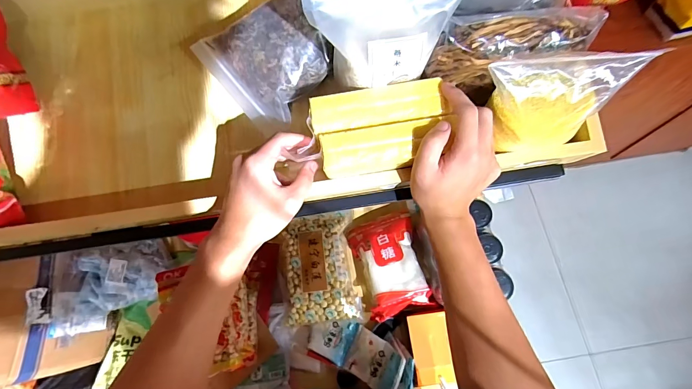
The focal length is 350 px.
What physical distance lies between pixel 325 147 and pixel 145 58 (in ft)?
0.981

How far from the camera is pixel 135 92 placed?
460 mm

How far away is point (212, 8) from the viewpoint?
468mm

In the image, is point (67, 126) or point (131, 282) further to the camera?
point (131, 282)

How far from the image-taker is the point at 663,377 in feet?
3.543

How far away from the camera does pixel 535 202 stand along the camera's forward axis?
1.318m

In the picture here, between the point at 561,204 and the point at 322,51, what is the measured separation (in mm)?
1212

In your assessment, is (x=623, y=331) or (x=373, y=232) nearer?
(x=373, y=232)

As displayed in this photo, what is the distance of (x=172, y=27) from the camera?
18.29 inches

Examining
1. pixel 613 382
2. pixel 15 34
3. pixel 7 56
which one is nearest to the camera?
pixel 7 56

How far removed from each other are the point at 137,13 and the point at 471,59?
433 mm

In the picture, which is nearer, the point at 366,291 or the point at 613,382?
the point at 366,291

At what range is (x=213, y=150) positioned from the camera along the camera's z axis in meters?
0.452

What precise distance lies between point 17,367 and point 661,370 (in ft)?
5.313

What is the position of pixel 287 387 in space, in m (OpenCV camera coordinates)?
(-0.120, 0.395, 0.708)

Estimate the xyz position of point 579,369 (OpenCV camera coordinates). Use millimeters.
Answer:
(788, 588, 1166)

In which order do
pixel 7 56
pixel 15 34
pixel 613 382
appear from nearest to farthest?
pixel 7 56 → pixel 15 34 → pixel 613 382

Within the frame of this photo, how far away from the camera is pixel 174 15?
1.518 ft

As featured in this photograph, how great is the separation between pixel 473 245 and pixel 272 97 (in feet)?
0.914

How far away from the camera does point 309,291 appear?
61.6 cm

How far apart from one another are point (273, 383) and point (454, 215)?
554mm

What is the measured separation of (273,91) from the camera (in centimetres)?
39.7

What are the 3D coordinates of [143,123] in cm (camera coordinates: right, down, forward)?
(-26.6, -9.4, 45.5)
